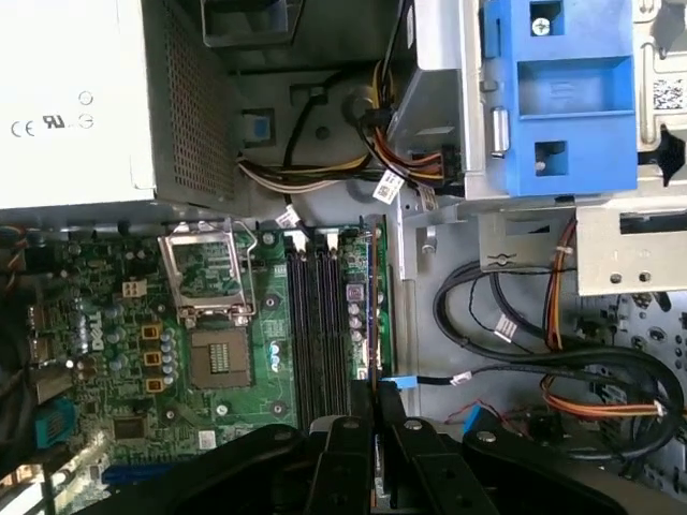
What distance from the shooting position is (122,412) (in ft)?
0.96

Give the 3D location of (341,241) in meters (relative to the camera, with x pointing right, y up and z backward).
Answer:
(-0.002, 0.014, -0.284)

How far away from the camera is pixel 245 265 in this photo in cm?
27.9

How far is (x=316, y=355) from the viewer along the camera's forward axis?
0.29 m

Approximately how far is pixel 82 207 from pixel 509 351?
0.27 meters

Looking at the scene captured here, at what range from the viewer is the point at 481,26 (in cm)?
13.9

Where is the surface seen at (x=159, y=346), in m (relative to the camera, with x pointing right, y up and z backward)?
(-0.126, -0.057, -0.288)

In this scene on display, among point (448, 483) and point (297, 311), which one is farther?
point (297, 311)

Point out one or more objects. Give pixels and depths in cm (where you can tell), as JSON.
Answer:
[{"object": "blue drive bracket", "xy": [558, 97], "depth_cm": 13.5}, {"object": "ram", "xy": [373, 306]}, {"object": "empty processor socket", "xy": [220, 359], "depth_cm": 29.0}]

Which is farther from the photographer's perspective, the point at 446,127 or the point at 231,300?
the point at 231,300

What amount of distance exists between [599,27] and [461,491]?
0.14 metres

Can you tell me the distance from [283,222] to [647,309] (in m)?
0.23

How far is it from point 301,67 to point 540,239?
191 millimetres

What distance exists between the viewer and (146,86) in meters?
0.14

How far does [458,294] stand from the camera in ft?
1.00

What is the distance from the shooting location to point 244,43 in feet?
0.47

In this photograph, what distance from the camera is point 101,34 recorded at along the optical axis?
140 mm

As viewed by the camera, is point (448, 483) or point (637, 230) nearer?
point (448, 483)
